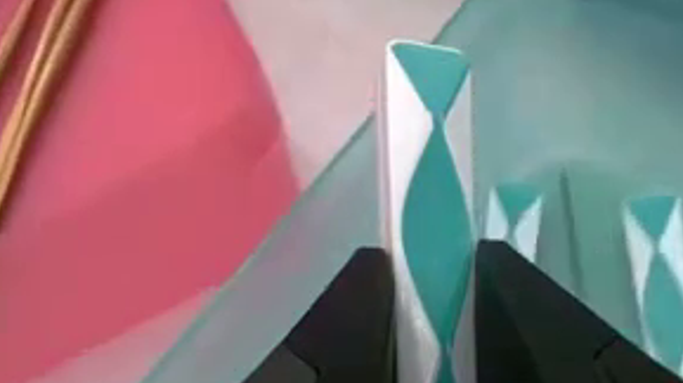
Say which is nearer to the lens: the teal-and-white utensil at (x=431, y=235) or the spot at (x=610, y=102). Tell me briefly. I'd say the teal-and-white utensil at (x=431, y=235).
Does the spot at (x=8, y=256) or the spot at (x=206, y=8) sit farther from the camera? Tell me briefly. The spot at (x=206, y=8) sits farther back.
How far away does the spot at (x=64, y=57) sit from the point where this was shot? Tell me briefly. It's roughly 311 millimetres from the lens.
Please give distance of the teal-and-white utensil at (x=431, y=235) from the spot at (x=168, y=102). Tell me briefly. About 210 millimetres.
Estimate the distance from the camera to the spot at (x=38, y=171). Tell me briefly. 282 millimetres from the camera.
